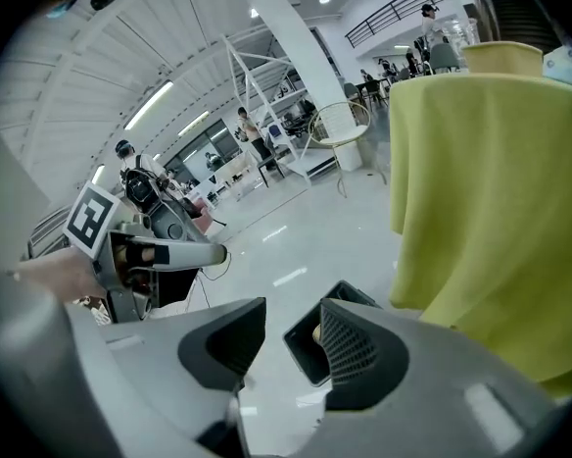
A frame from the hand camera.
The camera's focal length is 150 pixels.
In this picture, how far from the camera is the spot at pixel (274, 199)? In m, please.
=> Roughly 2.05 metres from the viewpoint.
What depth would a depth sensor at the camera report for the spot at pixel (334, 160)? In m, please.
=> Looks like 1.69 metres.
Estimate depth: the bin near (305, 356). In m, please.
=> Roughly 0.38 metres.
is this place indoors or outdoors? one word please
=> indoors
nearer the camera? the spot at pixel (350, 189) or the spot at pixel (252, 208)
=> Pretty sure it's the spot at pixel (350, 189).
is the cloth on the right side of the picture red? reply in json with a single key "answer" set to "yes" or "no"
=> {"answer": "no"}
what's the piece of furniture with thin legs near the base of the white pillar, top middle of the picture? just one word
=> chair
